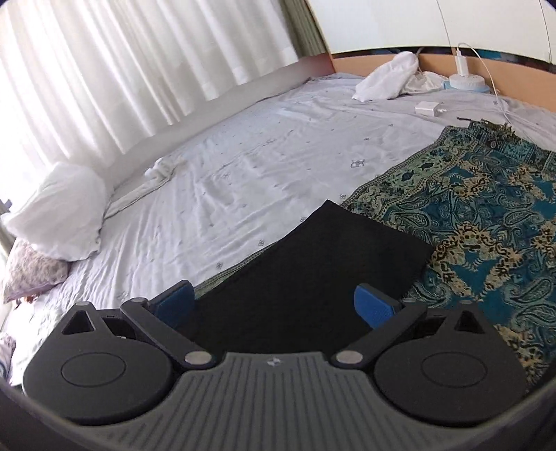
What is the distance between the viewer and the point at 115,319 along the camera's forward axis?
0.074m

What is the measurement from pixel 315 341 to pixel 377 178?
0.312m

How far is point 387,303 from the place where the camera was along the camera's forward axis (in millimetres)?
96

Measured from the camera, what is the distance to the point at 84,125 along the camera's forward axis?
105.0cm

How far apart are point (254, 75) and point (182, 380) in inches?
59.61

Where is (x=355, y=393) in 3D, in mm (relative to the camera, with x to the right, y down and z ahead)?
(16, 36, 43)

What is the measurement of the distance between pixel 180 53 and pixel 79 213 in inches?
37.34

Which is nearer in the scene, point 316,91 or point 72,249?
point 72,249

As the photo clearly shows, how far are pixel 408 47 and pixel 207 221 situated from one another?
95.4 cm

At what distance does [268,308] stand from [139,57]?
137.2 cm

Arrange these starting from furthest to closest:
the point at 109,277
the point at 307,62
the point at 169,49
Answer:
1. the point at 307,62
2. the point at 169,49
3. the point at 109,277

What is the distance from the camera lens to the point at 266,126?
0.968 metres

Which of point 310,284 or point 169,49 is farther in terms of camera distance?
point 169,49

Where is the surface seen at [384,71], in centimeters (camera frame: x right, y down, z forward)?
(38.0, -53.0, 73.8)

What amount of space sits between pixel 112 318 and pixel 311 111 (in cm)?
92.6

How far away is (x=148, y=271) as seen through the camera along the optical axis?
53.5 cm

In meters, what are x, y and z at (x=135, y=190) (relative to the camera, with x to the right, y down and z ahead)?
(-0.625, -0.141, 1.026)

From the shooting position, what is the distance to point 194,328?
1.145 feet

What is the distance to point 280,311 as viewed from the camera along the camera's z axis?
0.321m

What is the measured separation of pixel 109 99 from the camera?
3.463 feet

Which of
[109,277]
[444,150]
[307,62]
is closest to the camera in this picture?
[444,150]

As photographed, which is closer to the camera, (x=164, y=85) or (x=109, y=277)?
(x=109, y=277)

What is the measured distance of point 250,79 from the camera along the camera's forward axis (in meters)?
1.289
